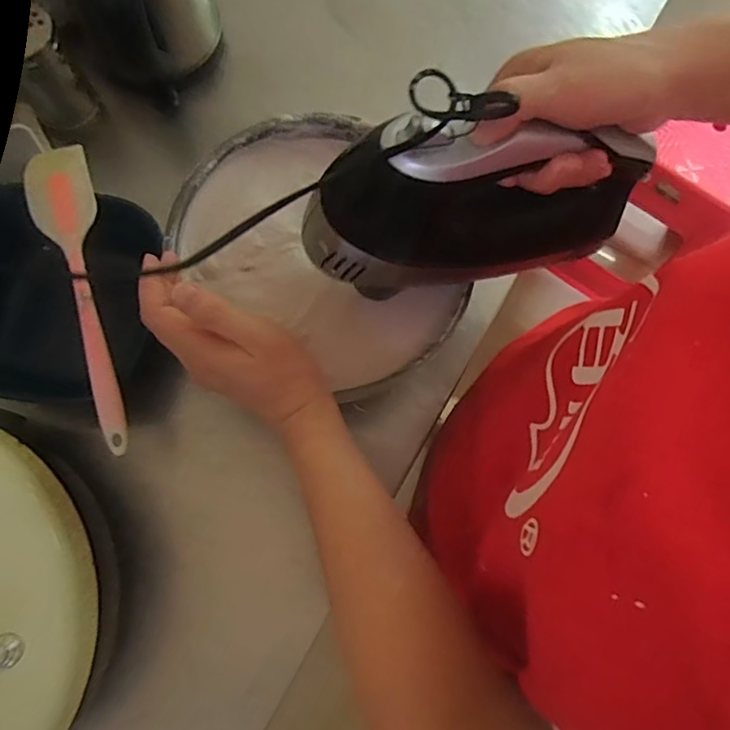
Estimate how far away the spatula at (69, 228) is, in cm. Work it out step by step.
Edges: (49, 151), (123, 454)
Physical size ≈ 25.7 cm
Size in pixels = √((123 - 49)² + (454 - 151)²) = 312 px
Focal length ≈ 550 px
Depth = focal length × physical size / size in pixels = 550 × 25.7 / 312 = 45.3 cm
